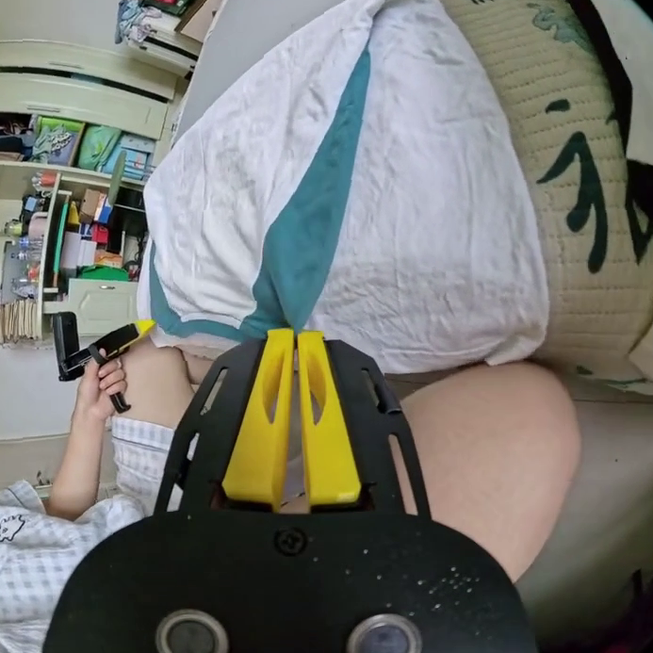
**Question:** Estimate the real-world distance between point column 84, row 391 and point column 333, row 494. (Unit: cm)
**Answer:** approximately 53.7 cm

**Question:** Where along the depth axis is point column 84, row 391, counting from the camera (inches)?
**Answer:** approximately 13.6 in

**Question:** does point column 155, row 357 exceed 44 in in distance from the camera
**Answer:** no

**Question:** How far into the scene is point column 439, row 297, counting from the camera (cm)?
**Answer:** approximately 18.9 cm

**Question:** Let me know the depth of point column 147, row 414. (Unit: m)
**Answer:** approximately 0.450 m

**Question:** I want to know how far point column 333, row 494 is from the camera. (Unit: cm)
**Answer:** approximately 5.7 cm

